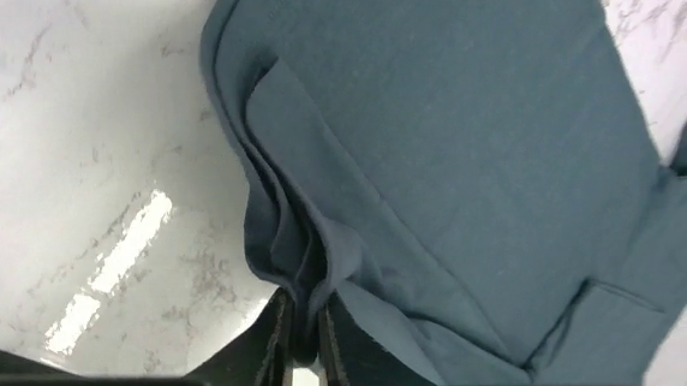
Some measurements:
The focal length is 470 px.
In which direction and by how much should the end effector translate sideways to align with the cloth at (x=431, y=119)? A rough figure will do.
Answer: 7 centimetres right.
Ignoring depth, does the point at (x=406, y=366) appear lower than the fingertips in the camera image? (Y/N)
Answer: Y.
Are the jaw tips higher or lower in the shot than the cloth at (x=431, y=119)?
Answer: Lower.
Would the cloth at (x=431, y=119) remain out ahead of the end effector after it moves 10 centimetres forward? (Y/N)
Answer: Y
